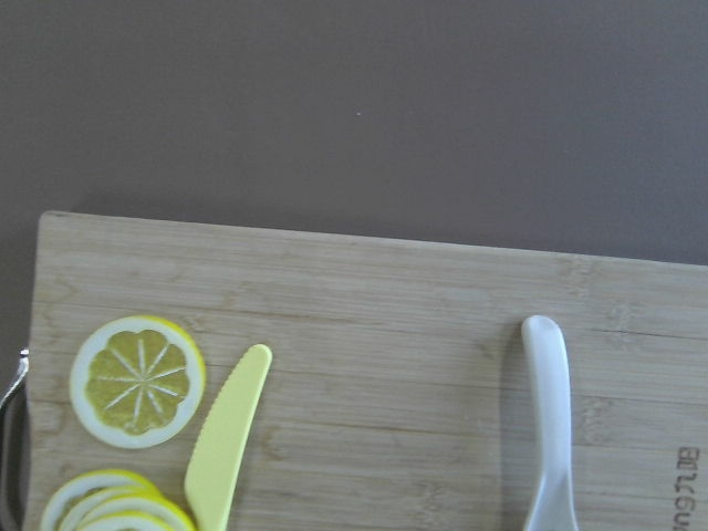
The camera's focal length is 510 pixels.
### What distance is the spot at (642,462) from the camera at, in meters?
0.234 meters.

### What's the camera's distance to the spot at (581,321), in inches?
9.2 inches.

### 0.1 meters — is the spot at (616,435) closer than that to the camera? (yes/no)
No.

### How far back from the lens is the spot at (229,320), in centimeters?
23.0 centimeters.

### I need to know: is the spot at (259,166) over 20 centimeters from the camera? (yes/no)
Yes.

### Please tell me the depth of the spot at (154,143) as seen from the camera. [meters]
0.247 meters.

